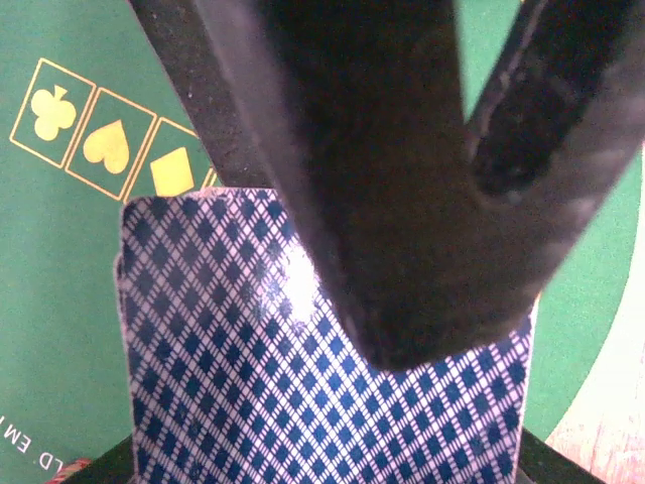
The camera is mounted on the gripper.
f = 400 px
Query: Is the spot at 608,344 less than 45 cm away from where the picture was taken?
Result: Yes
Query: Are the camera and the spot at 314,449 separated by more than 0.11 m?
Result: No
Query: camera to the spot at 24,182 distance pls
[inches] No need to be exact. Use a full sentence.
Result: In this image, the depth of the spot at 24,182 is roughly 10 in.
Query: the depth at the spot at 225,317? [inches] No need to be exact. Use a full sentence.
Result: Looking through the camera, the spot at 225,317 is about 2 in away.
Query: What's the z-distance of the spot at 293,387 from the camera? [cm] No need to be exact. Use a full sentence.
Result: The camera sees the spot at 293,387 at a depth of 6 cm.
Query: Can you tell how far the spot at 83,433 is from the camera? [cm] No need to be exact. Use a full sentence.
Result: The spot at 83,433 appears at a camera distance of 24 cm.
